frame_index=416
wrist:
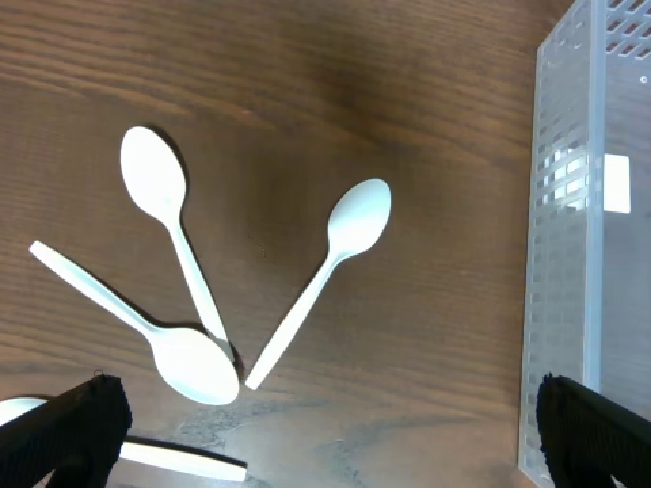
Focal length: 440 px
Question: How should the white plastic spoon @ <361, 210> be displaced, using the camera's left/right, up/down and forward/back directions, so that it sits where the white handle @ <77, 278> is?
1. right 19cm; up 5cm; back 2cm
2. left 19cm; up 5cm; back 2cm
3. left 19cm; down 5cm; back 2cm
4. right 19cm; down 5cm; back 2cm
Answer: 3

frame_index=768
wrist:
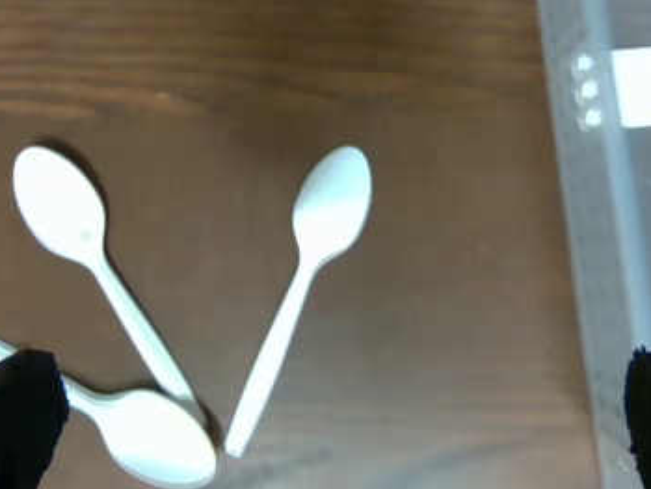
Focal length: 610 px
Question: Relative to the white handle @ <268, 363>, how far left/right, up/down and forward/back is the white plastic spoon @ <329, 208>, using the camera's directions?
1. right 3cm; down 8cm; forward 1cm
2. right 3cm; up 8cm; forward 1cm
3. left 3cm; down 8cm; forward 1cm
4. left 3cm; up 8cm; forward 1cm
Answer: 2

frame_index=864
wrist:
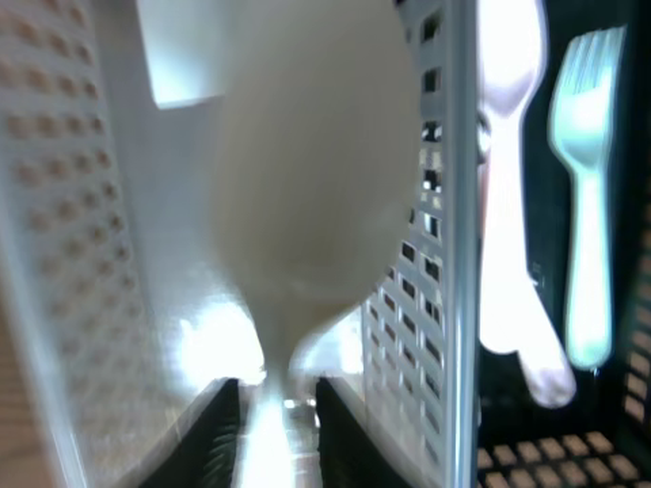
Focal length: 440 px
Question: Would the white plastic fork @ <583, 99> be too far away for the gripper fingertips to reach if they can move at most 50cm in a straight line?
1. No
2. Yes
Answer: 1

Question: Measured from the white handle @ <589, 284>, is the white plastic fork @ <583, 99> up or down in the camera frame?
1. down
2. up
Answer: 2

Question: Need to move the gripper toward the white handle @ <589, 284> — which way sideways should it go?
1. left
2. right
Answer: 2

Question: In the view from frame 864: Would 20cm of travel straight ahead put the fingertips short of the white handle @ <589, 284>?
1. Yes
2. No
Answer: 2

